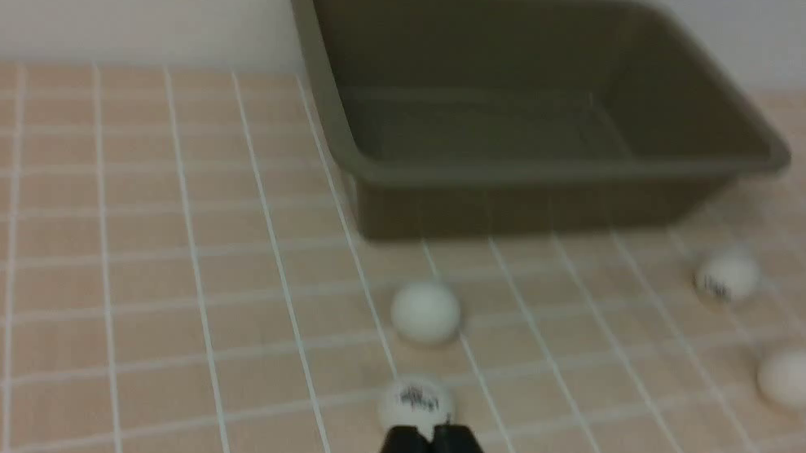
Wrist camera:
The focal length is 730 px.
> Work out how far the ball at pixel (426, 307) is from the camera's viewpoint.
423 mm
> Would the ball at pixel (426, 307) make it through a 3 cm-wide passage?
no
